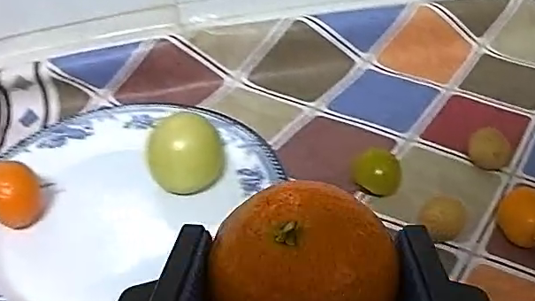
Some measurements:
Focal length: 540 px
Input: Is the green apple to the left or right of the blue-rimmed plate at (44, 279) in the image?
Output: Right.
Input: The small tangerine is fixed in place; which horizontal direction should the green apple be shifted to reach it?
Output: Left.
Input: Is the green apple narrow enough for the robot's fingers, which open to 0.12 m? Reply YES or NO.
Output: YES.
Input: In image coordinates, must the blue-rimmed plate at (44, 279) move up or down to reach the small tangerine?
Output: Up.
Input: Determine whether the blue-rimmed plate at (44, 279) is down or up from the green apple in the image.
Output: Down.
